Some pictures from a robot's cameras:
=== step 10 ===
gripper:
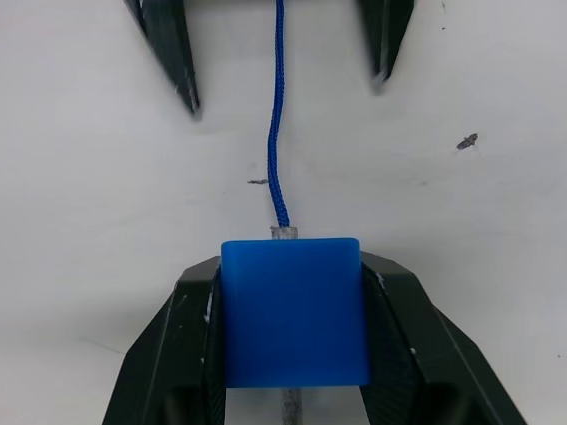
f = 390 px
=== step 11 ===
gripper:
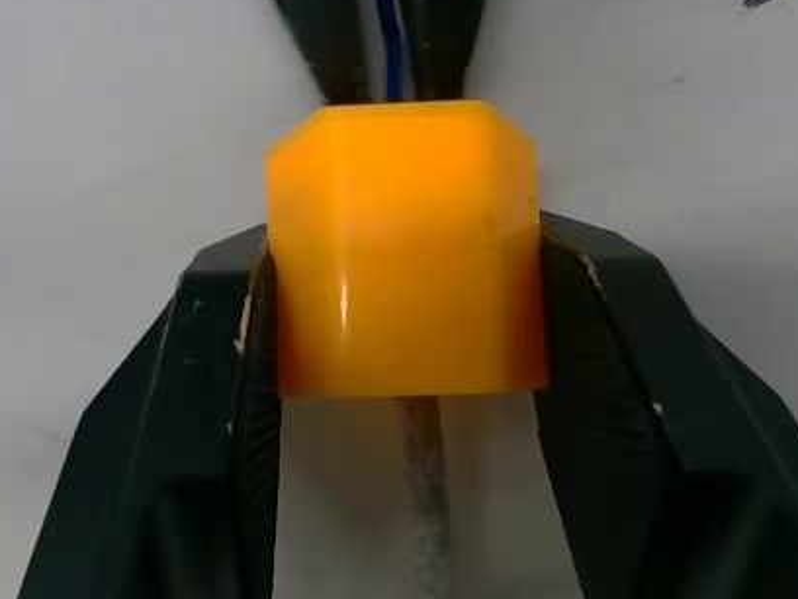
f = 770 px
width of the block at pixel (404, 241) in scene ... 29 mm
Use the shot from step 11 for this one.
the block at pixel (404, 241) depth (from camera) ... 78 mm
